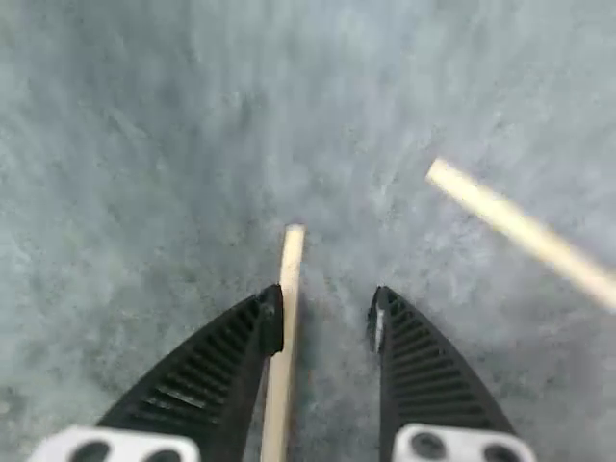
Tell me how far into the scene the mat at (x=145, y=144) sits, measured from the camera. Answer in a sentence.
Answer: The picture puts the mat at (x=145, y=144) at a depth of 0.140 m.
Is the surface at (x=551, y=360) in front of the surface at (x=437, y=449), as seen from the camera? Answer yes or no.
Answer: no
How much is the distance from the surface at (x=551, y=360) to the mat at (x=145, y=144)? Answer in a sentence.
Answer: The segment joining the surface at (x=551, y=360) and the mat at (x=145, y=144) has a length of 0.144 m.
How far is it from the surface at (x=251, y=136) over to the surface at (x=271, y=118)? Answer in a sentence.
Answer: distance from the surface at (x=251, y=136) to the surface at (x=271, y=118) is roughly 0.009 m
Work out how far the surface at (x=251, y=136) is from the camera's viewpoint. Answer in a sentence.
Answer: The surface at (x=251, y=136) lies at roughly 0.142 m from the camera.
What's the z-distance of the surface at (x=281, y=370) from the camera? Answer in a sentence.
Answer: In camera coordinates, the surface at (x=281, y=370) has a depth of 0.135 m.
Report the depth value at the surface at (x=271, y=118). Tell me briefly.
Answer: The surface at (x=271, y=118) is at a depth of 0.142 m.
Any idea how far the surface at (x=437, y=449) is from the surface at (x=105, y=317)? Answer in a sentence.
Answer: The distance from the surface at (x=437, y=449) to the surface at (x=105, y=317) is 0.105 m.
